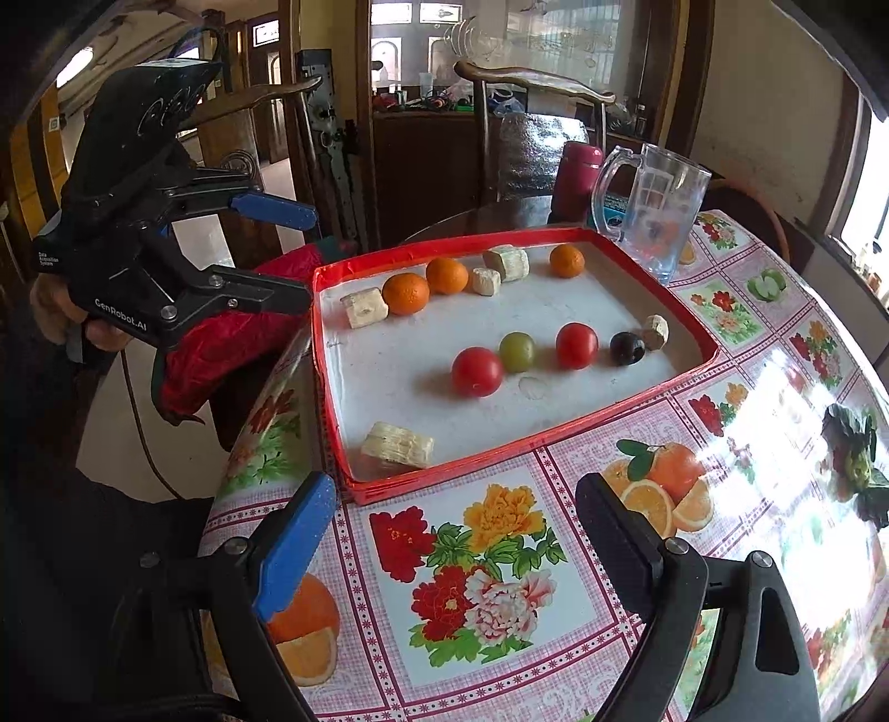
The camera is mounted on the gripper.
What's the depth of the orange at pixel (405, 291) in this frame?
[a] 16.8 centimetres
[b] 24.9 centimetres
[b] 24.9 centimetres

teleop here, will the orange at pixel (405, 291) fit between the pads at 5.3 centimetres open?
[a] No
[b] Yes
[b] Yes

